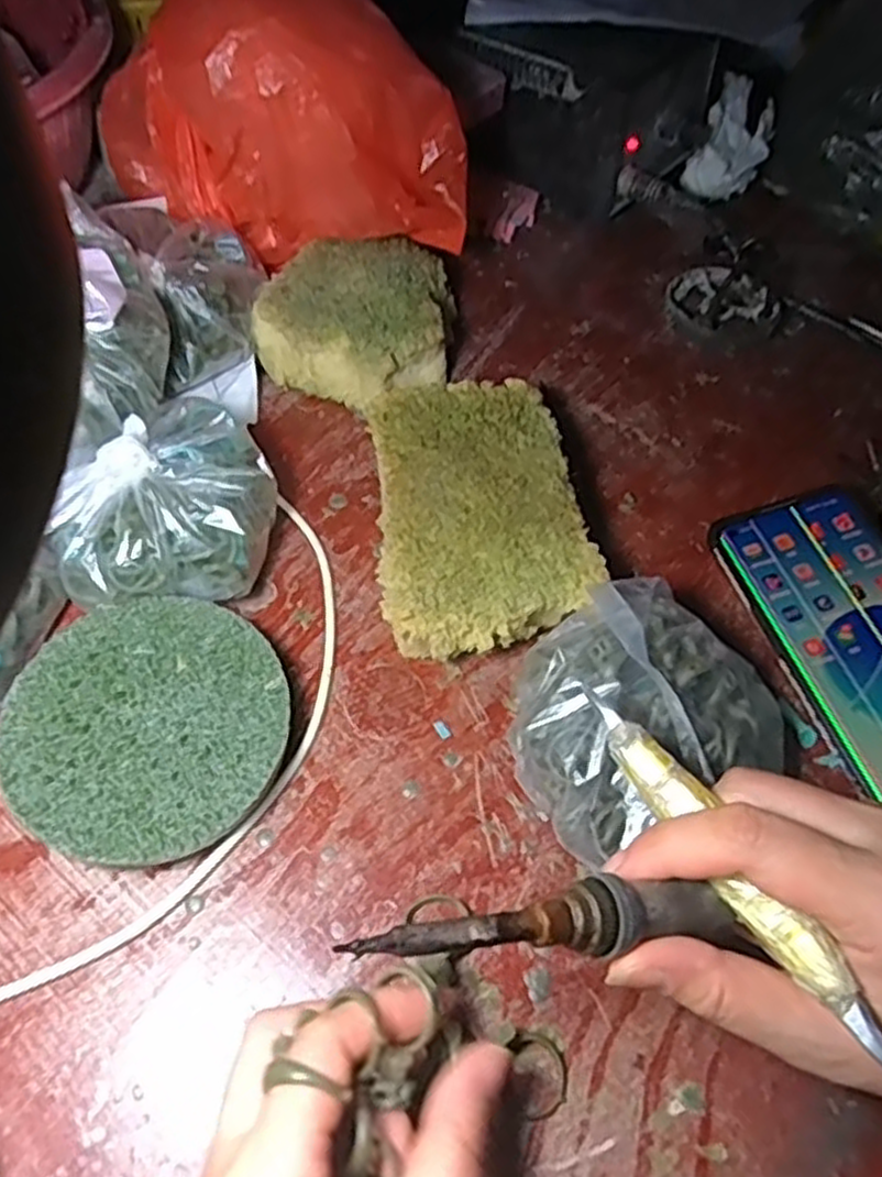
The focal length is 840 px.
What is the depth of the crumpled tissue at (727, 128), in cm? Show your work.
Edges: (751, 80), (699, 199)
Real size ≈ 9.1 cm
Apparent size = sqrt((751 - 699)^2 + (199 - 80)^2) = 130 px
Distance = focal length * real size / apparent size = 840 * 9.1 / 130 = 58.8 cm
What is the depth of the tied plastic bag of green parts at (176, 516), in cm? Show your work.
Edges: (53, 510), (277, 510)
Real size ≈ 10.1 cm
Apparent size = 277 - 53 = 224 px
Distance = focal length * real size / apparent size = 840 * 10.1 / 224 = 37.9 cm
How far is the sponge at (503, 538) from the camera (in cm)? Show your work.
Edges: (473, 381), (473, 655)
Real size ≈ 13.0 cm
Apparent size = 655 - 381 = 274 px
Distance = focal length * real size / apparent size = 840 * 13.0 / 274 = 39.9 cm
